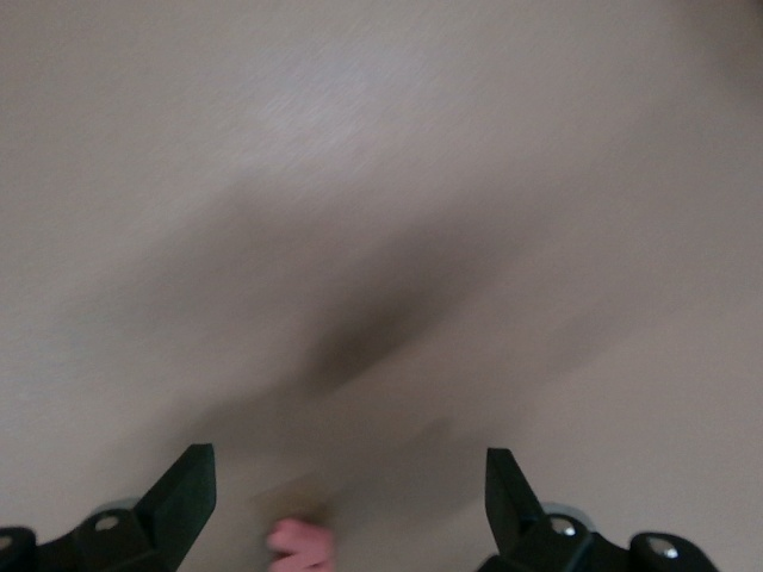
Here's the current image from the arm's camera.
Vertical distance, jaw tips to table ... 2.7 centimeters.
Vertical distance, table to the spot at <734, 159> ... 0.0 centimeters.
